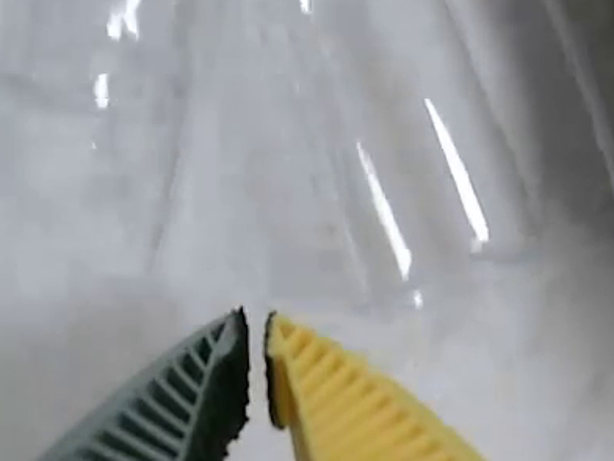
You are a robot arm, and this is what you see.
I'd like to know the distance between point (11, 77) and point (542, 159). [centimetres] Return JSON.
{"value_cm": 16.0}
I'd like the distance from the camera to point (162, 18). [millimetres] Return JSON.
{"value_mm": 218}
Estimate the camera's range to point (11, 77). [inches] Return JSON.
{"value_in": 8.5}
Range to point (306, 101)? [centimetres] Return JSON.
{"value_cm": 20.8}
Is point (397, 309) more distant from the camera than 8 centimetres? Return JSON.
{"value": true}
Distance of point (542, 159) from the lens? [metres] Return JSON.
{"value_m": 0.199}
